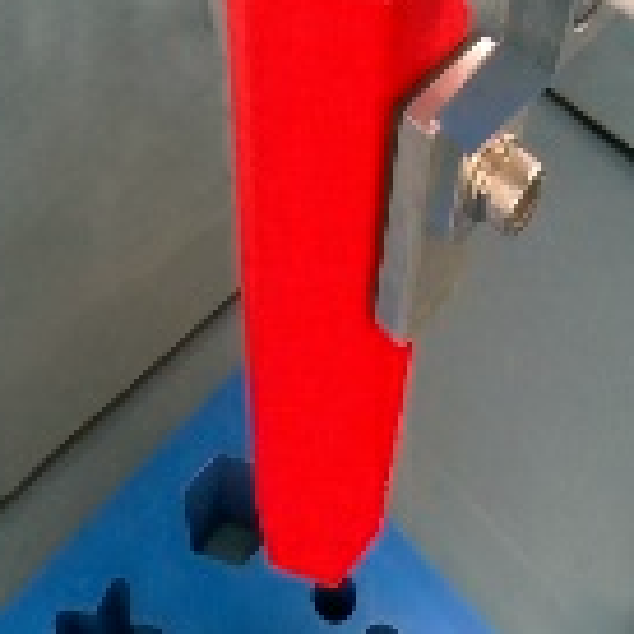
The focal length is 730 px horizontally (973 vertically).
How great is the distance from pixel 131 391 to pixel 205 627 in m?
0.145

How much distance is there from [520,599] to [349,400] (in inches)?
9.28

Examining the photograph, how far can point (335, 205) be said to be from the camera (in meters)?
0.135

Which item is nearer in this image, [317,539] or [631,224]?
[317,539]

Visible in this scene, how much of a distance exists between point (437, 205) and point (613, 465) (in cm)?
32.4

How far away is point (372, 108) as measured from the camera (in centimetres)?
12.1

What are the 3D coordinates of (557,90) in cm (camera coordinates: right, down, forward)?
(18.0, -12.7, 55.5)

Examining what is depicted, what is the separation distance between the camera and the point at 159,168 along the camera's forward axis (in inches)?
16.16

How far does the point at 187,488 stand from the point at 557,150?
1.126ft

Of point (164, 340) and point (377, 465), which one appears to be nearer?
point (377, 465)

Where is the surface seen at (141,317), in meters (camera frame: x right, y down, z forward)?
(-0.099, 0.000, 0.405)

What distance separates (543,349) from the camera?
17.28 inches

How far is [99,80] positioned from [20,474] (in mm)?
163

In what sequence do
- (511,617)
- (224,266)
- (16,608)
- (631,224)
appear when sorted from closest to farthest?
1. (16,608)
2. (511,617)
3. (224,266)
4. (631,224)

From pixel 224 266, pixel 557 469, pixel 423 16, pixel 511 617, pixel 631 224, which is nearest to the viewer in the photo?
pixel 423 16

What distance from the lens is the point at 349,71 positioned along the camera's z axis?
0.118 meters

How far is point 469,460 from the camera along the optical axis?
1.302ft

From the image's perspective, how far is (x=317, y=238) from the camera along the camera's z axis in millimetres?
140

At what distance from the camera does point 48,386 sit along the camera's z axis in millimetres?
376

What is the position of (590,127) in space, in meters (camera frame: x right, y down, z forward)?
(0.200, -0.104, 0.545)

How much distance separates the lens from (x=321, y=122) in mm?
124

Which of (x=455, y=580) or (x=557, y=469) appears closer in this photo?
(x=455, y=580)
